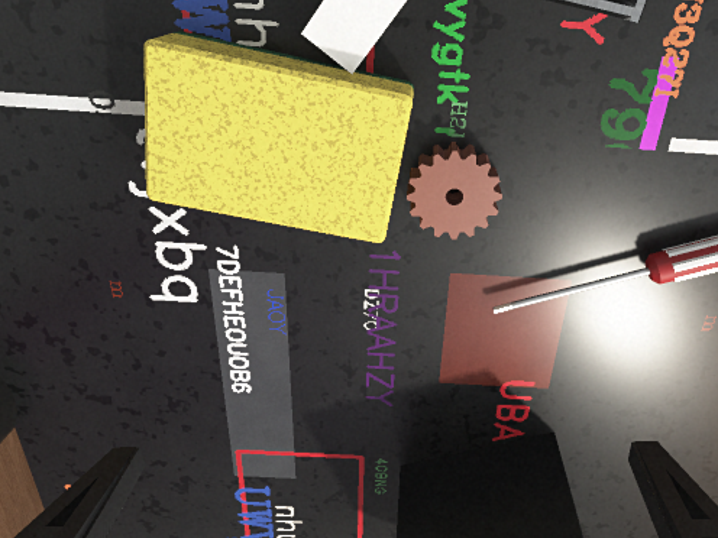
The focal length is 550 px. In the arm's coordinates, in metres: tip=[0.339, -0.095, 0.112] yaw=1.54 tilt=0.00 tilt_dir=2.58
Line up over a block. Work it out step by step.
Block: pixel (356, 12)
Where the gripper would land: (410, 163)
Error right in the picture ≈ -0.019 m
Error up in the picture ≈ 0.070 m
Picture right, in the arm's axes = (cos(yaw), sin(yaw)) = (cos(1.54), sin(1.54)) = (0.031, 1.000)
Picture up, in the arm's axes = (-sin(yaw), cos(yaw)) = (-1.000, 0.031)
Move = error right × picture right + error up × picture up = -0.019 × (0.031, 1.000) + 0.070 × (-1.000, 0.031) = (-0.071, -0.017) m
New position = tip + move = (0.339, -0.095) + (-0.071, -0.017) = (0.268, -0.112) m
Distance to move = √((-0.071)² + (-0.017)²) = 0.073 m
Lined up before moving (within 0.02 m)? 0.073 ≥ 0.02, so no
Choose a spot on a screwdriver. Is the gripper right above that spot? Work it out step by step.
Screwdriver: pixel (672, 265)
Where the gripper would land: (410, 163)
Error right in the picture ≈ 0.130 m
Error up in the picture ≈ -0.050 m
Picture right, in the arm's axes = (cos(yaw), sin(yaw)) = (cos(1.54), sin(1.54)) = (0.031, 1.000)
Picture up, in the arm's axes = (-sin(yaw), cos(yaw)) = (-1.000, 0.031)
Move = error right × picture right + error up × picture up = 0.130 × (0.031, 1.000) + (-0.050) × (-1.000, 0.031) = (0.054, 0.128) m
New position = tip + move = (0.339, -0.095) + (0.054, 0.128) = (0.393, 0.033) m
Distance to move = √(0.054² + 0.128²) = 0.139 m
Lined up (within 0.02 m)? 0.139 ≥ 0.02, so no
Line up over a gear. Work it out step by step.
Gear: pixel (456, 204)
Where the gripper would land: (410, 163)
Error right in the picture ≈ 0.021 m
Error up in the picture ≈ -0.015 m
Picture right, in the arm's axes = (cos(yaw), sin(yaw)) = (cos(1.54), sin(1.54)) = (0.031, 1.000)
Picture up, in the arm's axes = (-sin(yaw), cos(yaw)) = (-1.000, 0.031)
Move = error right × picture right + error up × picture up = 0.021 × (0.031, 1.000) + (-0.015) × (-1.000, 0.031) = (0.016, 0.021) m
New position = tip + move = (0.339, -0.095) + (0.016, 0.021) = (0.355, -0.074) m
Distance to move = √(0.016² + 0.021²) = 0.026 m
Lined up before moving (within 0.02 m)? 0.026 ≥ 0.02, so no
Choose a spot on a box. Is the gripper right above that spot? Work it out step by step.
Box: pixel (490, 517)
Where the gripper would land: (410, 163)
Error right in the picture ≈ 0.040 m
Error up in the picture ≈ -0.191 m
Picture right, in the arm's axes = (cos(yaw), sin(yaw)) = (cos(1.54), sin(1.54)) = (0.031, 1.000)
Picture up, in the arm's axes = (-sin(yaw), cos(yaw)) = (-1.000, 0.031)
Move = error right × picture right + error up × picture up = 0.040 × (0.031, 1.000) + (-0.191) × (-1.000, 0.031) = (0.192, 0.034) m
New position = tip + move = (0.339, -0.095) + (0.192, 0.034) = (0.531, -0.061) m
Distance to move = √(0.192² + 0.034²) = 0.195 m
Lined up (within 0.02 m)? 0.195 ≥ 0.02, so no
